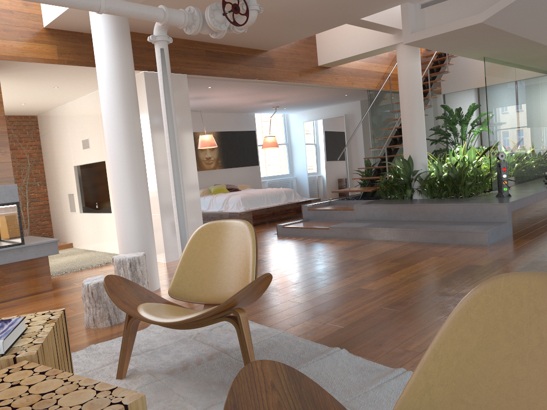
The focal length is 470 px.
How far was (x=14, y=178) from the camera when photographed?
295 inches

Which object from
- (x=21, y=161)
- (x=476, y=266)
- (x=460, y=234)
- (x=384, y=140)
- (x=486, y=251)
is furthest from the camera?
(x=384, y=140)

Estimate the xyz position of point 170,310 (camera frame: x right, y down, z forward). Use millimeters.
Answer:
(-534, 548, 2447)

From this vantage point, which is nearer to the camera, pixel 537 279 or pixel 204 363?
pixel 537 279

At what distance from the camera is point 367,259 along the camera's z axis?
15.8 ft

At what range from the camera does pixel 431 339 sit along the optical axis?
2.61 m

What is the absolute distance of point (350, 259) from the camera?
488 centimetres

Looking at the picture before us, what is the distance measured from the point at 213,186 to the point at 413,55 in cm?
474

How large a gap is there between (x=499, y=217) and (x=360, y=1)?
9.39ft

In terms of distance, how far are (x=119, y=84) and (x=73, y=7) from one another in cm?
104

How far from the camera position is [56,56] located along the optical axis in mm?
4809

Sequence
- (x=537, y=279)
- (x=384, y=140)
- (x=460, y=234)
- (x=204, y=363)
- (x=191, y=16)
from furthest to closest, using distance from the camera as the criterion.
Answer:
1. (x=384, y=140)
2. (x=460, y=234)
3. (x=191, y=16)
4. (x=204, y=363)
5. (x=537, y=279)

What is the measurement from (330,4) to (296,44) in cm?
224

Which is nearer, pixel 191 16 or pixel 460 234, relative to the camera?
pixel 191 16

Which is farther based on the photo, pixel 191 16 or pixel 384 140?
pixel 384 140

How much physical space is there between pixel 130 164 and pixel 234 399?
3.39m

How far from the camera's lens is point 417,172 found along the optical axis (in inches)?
258

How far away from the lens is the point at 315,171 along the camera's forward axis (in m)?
12.1

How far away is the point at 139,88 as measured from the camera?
5.61 m

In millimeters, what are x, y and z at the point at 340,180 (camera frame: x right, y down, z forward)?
(1622, -606, 11551)

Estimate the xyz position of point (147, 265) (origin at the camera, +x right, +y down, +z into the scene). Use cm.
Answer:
(-114, 55, 430)

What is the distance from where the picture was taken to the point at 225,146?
10892 mm

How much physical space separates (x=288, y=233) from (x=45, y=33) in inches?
156
